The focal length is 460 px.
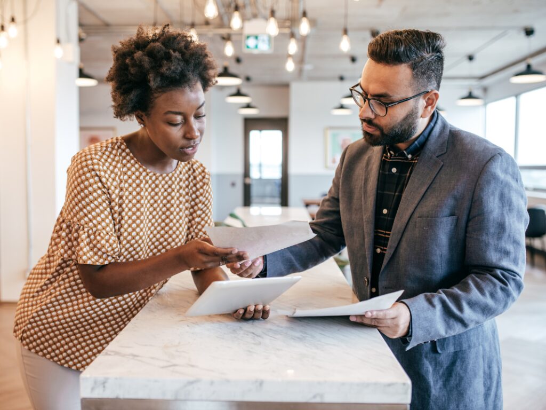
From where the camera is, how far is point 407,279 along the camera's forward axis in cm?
131

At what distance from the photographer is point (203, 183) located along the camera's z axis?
1539 mm

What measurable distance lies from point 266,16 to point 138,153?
546cm

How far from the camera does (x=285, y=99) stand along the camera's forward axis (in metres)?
11.4

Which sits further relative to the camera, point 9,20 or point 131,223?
point 9,20

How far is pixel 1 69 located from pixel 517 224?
503cm

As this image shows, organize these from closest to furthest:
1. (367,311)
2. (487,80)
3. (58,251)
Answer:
1. (367,311)
2. (58,251)
3. (487,80)

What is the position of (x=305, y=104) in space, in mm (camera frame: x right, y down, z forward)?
(766, -2334, 10750)

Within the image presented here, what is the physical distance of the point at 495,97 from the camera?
34.2ft

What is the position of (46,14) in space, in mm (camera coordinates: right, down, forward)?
(-2272, -1913, 4621)

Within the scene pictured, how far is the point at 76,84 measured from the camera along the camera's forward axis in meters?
5.08

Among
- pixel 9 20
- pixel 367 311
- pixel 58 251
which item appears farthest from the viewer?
pixel 9 20

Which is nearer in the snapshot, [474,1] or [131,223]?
[131,223]

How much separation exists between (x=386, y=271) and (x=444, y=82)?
406 inches

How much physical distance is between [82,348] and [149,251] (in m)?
0.32

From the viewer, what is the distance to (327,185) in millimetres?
10805

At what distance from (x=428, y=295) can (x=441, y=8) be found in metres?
5.66

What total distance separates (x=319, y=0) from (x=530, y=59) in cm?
455

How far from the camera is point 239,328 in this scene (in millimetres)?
1112

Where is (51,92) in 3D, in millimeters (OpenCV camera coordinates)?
(-2222, -1134, 4629)

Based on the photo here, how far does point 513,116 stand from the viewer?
9.54 m

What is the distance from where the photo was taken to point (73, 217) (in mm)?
1176

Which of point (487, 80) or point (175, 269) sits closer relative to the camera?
point (175, 269)
